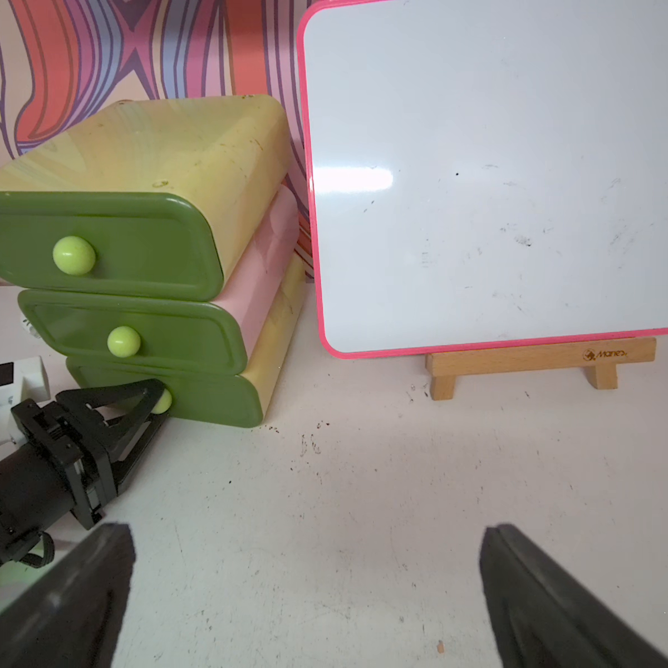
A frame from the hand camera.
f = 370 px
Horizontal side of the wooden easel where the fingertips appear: left
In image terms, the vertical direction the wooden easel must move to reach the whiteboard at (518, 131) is up.
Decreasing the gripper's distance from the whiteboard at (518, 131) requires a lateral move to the right.
